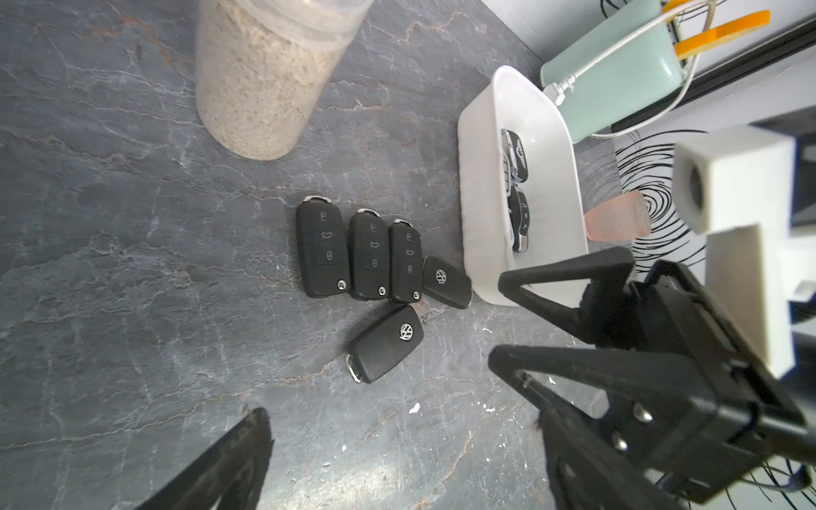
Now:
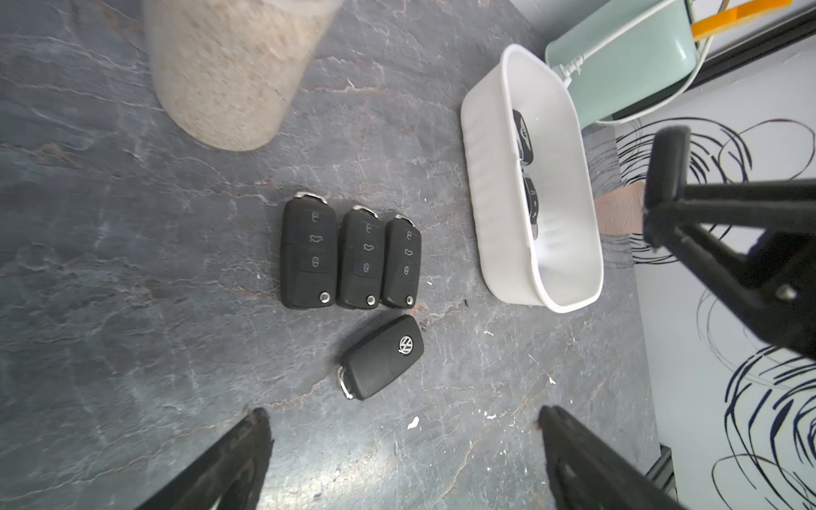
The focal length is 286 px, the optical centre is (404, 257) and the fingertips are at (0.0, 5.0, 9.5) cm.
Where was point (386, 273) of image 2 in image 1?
[392, 269]
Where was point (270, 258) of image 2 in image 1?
[288, 251]
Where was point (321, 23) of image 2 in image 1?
[335, 55]
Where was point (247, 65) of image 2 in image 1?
[276, 89]
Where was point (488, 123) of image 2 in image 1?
[479, 138]
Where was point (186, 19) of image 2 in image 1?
[233, 55]
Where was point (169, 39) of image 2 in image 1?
[217, 70]
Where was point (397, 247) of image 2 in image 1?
[399, 247]
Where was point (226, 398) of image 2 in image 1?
[248, 370]
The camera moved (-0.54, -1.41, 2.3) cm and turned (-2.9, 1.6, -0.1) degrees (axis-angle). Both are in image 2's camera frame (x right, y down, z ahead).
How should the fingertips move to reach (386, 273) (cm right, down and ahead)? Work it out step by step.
Match in image 1: (392, 269)
Lens distortion: small
With the camera's turn undone = (392, 269) rotated by (2.9, -1.6, 0.1) degrees = (384, 254)
Parallax in y = 254 − 273 = -19 px
Pixels from centre = 254 − 257 = -3 px
Depth = (focal length × move down − pixels from centre × move ahead) ÷ parallax = (286 × (-1.41) − (-3) × 2.3) ÷ (-19) = (-403.26 − (-6.9)) ÷ (-19) = -396.36 ÷ (-19) = 20.9 cm
Right of the camera ≈ -1.3 cm
Down from the camera ≈ 1.0 cm
Offset = (right, down, depth) − fingertips = (-1.3, 1.0, 20.9) − (0.0, 5.0, 9.5) = (-1.3, -4.0, 11.4) cm
Between the fingers? no
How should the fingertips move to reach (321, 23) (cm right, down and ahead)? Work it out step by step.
Match in image 1: (335, 55)
Lens distortion: small
With the camera's turn undone = (335, 55) rotated by (2.9, -1.6, 0.1) degrees = (324, 31)
Parallax in y = 31 − 23 = 8 px, too small to triangulate
Depth ≈ 10.6 cm
Right of the camera ≈ -3.1 cm
Down from the camera ≈ -8.2 cm
Offset = (right, down, depth) − fingertips = (-3.1, -8.2, 10.6) − (0.0, 5.0, 9.5) = (-3.1, -13.2, 1.1) cm
Between the fingers? no
